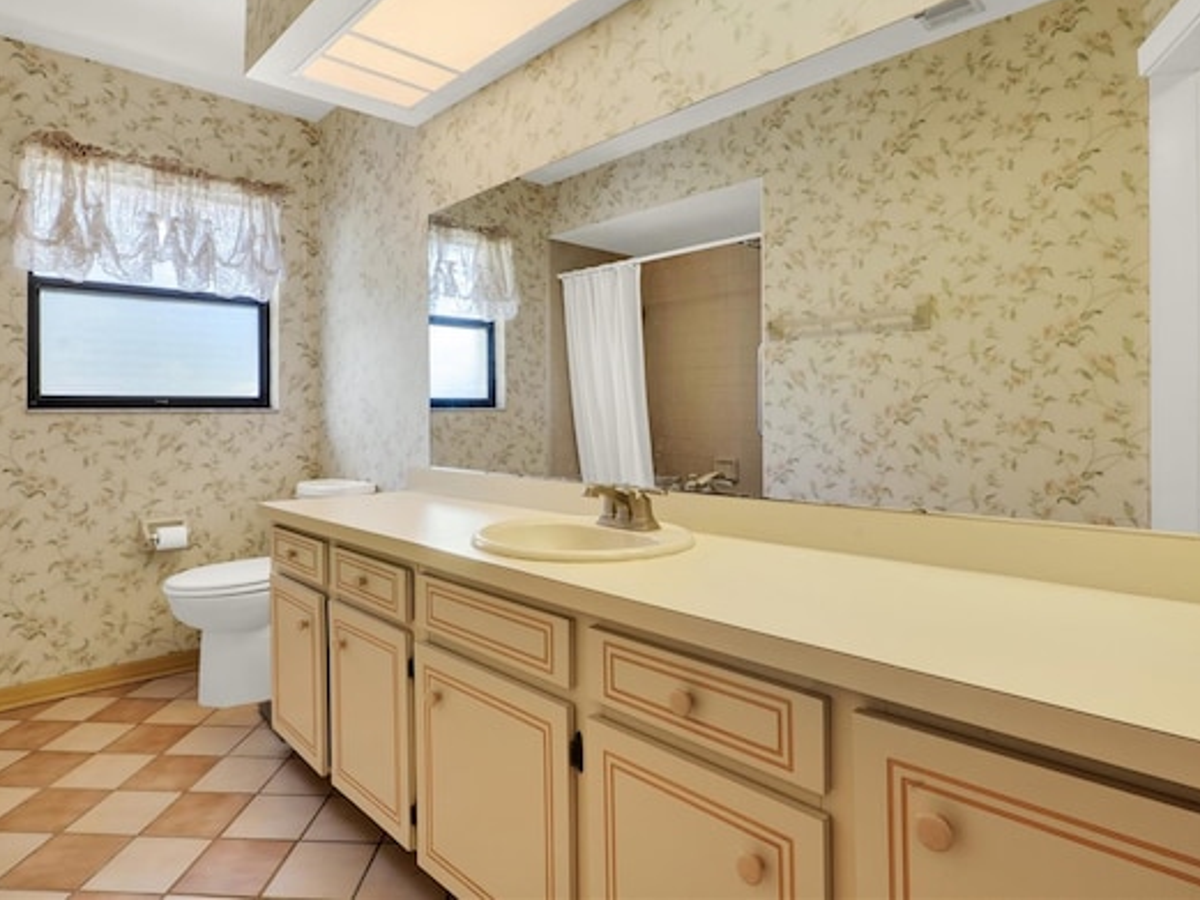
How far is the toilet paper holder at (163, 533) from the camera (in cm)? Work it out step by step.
Edges: (143, 534), (190, 534)
Actual size ≈ 19.6 cm
Size in pixels = 190 − 143 = 47 px
Focal length ≈ 690 px
Distance = focal length × actual size / size in pixels = 690 × 19.6 / 47 = 287.7 cm
